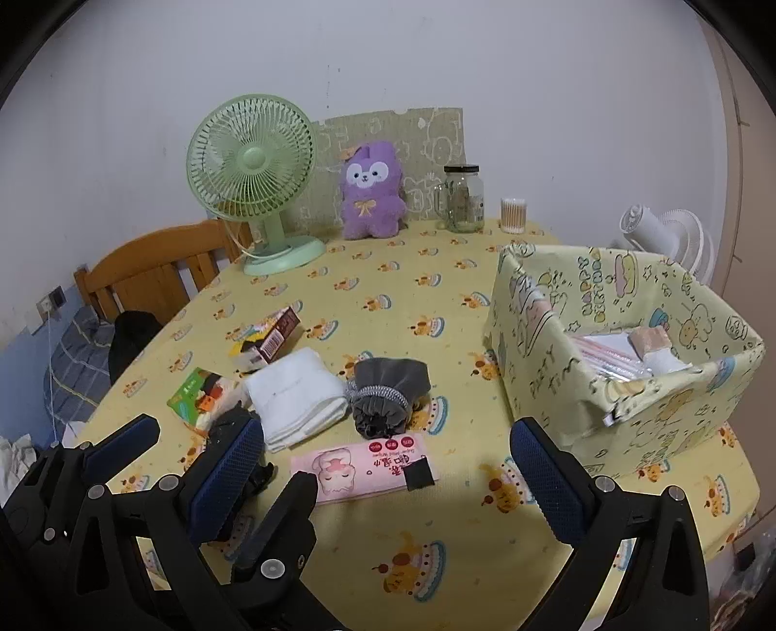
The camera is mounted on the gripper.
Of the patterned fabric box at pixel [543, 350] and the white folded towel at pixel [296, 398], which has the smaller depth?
The patterned fabric box

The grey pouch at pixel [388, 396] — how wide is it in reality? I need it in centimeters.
5 cm

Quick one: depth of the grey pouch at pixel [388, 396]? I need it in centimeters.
19 cm

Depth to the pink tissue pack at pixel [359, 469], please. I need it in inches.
7 in

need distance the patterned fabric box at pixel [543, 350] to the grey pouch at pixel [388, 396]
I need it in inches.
4 in

